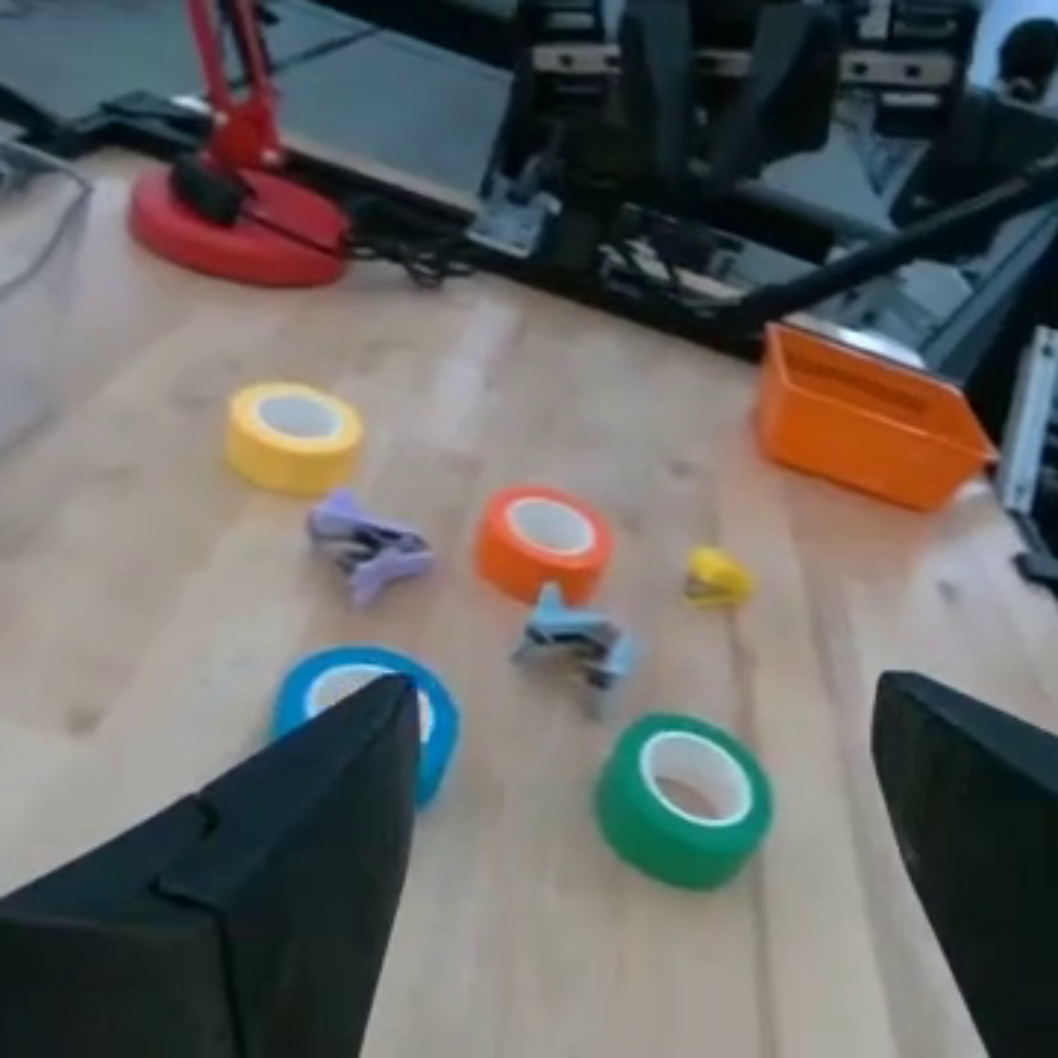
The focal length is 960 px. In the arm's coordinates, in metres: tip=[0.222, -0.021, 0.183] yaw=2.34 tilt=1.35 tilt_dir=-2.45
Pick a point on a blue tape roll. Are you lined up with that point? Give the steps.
Blue tape roll: pixel (321, 671)
Going straight down, the gripper lands: below the image
Gap right in the image ≈ -0.042 m
Gap up in the image ≈ 0.170 m
Image right, in the arm's axes = (cos(yaw), sin(yaw)) = (cos(2.34), sin(2.34)) = (-0.696, 0.718)
Image up, in the arm's axes = (-sin(yaw), cos(yaw)) = (-0.718, -0.696)
Move = gap right × image right + gap up × image up = -0.042 × (-0.696, 0.718) + 0.170 × (-0.718, -0.696) = (-0.093, -0.148) m
Target = tip + move = (0.222, -0.021) + (-0.093, -0.148) = (0.129, -0.169) m
Length of the move = √((-0.093)² + (-0.148)²) = 0.175 m
Lined up (within 0.02 m)? 0.175 ≥ 0.02, so no
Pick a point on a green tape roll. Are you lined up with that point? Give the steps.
Green tape roll: pixel (686, 803)
Going straight down, the gripper lands: below the image
Gap right in the image ≈ 0.095 m
Gap up in the image ≈ 0.154 m
Image right, in the arm's axes = (cos(yaw), sin(yaw)) = (cos(2.34), sin(2.34)) = (-0.696, 0.718)
Image up, in the arm's axes = (-sin(yaw), cos(yaw)) = (-0.718, -0.696)
Move = gap right × image right + gap up × image up = 0.095 × (-0.696, 0.718) + 0.154 × (-0.718, -0.696) = (-0.177, -0.039) m
Target = tip + move = (0.222, -0.021) + (-0.177, -0.039) = (0.045, -0.060) m
Length of the move = √((-0.177)² + (-0.039)²) = 0.181 m
Lined up (within 0.02 m)? 0.181 ≥ 0.02, so no
